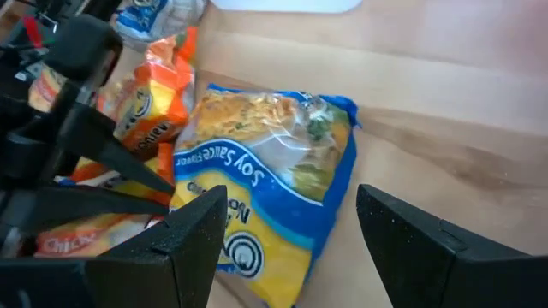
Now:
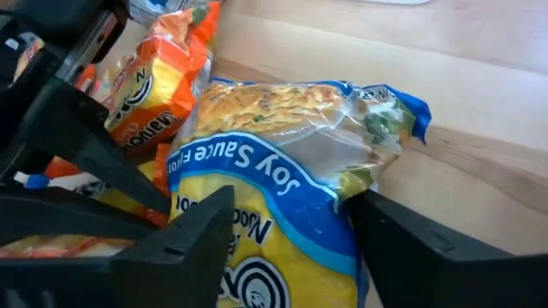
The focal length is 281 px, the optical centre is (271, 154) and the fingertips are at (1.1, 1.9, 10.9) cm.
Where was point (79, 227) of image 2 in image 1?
[106, 210]
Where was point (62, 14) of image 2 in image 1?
[78, 58]
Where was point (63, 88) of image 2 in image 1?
[86, 110]
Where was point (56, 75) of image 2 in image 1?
[76, 100]
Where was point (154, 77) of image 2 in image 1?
[152, 95]
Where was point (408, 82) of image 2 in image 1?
[342, 76]
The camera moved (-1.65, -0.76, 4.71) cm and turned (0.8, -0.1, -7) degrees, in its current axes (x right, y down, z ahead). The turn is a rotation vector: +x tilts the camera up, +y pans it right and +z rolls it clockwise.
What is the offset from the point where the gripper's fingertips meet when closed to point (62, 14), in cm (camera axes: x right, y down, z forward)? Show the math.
Same point in image 1: (78, 58)
Lens distortion: small
With the camera's turn undone = (78, 58) rotated by (-0.8, 0.1, 7) degrees = (93, 40)
Disparity in x = 93 - 62 = 31 px
Pixels from centre = 93 - 271 = -178 px
Depth = (focal length × move right - pixels from centre × move ahead) / disparity = (281 × (-1.65) - (-178) × 4.71) / 31 = (-463.65 - (-838.38)) / 31 = 374.73 / 31 = 12.1 cm
Right of the camera = (x - centre x) × depth / focal length = (62 - 271) × 12.1 / 281 = -9.0 cm
Down from the camera = (y - centre y) × depth / focal length = (14 - 154) × 12.1 / 281 = -6.0 cm
From the fingertips = (right, down, depth) - fingertips = (-9.0, -6.0, 12.1) - (1.1, 1.9, 10.9) = (-10.1, -7.9, 1.2) cm
Would the fingertips close on that exact spot? no
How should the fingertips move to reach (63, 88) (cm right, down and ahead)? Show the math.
Same point in image 1: (86, 110)
Lens distortion: small
With the camera's turn undone = (86, 110) rotated by (-0.8, 0.1, 7) degrees = (94, 92)
Disparity in x = 94 - 63 = 31 px
Pixels from centre = 94 - 271 = -177 px
Depth = (focal length × move right - pixels from centre × move ahead) / disparity = (281 × (-1.65) - (-177) × 4.71) / 31 = (-463.65 - (-833.67)) / 31 = 370.02 / 31 = 11.9 cm
Right of the camera = (x - centre x) × depth / focal length = (63 - 271) × 11.9 / 281 = -8.8 cm
Down from the camera = (y - centre y) × depth / focal length = (88 - 154) × 11.9 / 281 = -2.8 cm
From the fingertips = (right, down, depth) - fingertips = (-8.8, -2.8, 11.9) - (1.1, 1.9, 10.9) = (-9.9, -4.7, 1.0) cm
Would the fingertips close on that exact spot? no
